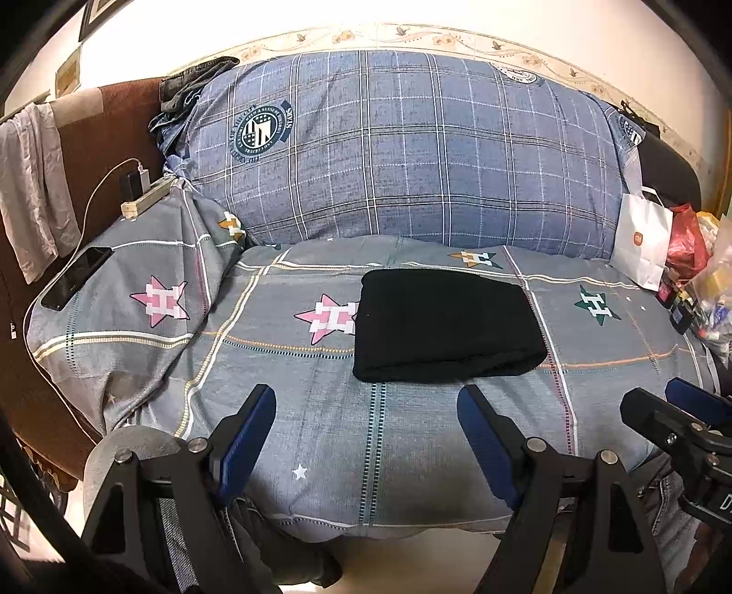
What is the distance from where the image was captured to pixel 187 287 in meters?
0.398

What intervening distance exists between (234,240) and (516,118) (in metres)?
0.687

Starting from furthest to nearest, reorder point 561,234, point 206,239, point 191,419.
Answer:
1. point 561,234
2. point 206,239
3. point 191,419

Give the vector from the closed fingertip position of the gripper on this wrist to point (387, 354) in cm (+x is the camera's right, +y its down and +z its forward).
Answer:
(2.3, 0.7, 14.9)

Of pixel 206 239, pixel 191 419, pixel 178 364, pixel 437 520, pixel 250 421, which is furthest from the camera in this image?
pixel 206 239

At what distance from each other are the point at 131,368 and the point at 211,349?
0.125 meters

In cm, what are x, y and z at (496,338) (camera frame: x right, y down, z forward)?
(13.8, 2.6, 27.3)

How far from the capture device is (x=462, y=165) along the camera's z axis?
50.6 cm

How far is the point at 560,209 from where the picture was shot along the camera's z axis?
1.669 feet

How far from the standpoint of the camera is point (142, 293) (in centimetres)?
33.3

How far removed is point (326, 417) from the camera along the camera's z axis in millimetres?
277

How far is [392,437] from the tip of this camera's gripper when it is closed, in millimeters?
160

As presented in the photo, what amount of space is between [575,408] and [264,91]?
808 mm

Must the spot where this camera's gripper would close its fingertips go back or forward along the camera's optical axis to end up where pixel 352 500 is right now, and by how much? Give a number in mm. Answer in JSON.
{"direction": "forward", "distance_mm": 94}

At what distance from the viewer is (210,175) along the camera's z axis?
0.525 m

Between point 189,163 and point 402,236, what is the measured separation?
1.792ft

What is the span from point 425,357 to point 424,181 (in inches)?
16.12

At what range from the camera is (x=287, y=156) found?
1.689 ft

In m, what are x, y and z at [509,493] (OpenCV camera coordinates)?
(0.042, 0.052, 0.061)

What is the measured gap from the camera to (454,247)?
22.43 inches

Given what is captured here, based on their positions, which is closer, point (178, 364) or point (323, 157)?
point (178, 364)

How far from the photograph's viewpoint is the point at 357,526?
219 mm

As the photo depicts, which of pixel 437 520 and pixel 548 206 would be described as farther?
pixel 548 206

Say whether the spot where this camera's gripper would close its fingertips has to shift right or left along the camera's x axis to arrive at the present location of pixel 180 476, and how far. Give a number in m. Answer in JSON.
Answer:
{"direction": "left", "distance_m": 0.051}

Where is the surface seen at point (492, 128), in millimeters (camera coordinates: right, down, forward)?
(275, -402, 468)

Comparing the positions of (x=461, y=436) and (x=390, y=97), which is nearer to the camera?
(x=461, y=436)

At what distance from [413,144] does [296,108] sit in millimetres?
266
